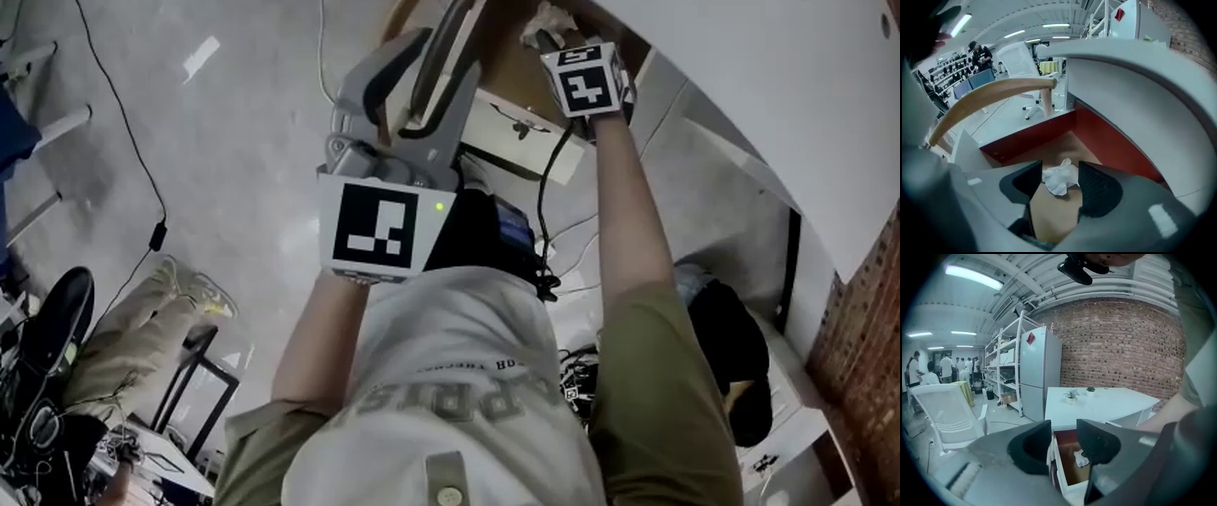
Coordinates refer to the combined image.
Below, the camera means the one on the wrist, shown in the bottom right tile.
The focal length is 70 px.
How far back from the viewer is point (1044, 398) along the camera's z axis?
0.996 metres

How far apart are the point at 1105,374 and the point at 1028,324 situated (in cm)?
166.9

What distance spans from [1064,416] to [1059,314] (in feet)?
6.035

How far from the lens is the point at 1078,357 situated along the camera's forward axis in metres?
1.246

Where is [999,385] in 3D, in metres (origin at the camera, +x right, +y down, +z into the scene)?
(-1.497, 0.092, 1.500)

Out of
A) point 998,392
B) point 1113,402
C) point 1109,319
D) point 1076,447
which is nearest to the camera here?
point 1076,447

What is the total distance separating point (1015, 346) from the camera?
1.295 m

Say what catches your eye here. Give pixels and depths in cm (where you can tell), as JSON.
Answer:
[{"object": "white fridge", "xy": [1034, 372], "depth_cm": 96.8}, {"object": "drawer", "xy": [1067, 472]}, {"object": "paper", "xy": [1080, 458]}]

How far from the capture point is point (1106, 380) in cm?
110.1

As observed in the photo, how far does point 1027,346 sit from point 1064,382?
89.6cm

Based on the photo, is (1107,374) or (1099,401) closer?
(1099,401)

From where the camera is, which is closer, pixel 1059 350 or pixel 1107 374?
pixel 1107 374

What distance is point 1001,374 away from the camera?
5.482ft

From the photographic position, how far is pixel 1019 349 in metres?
1.124

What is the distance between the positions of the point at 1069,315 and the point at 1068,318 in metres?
0.083

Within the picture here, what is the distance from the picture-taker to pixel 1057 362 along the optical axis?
1.232 m

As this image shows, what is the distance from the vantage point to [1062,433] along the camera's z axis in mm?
354

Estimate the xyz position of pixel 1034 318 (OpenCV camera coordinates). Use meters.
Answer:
(-0.716, -1.668, 1.541)
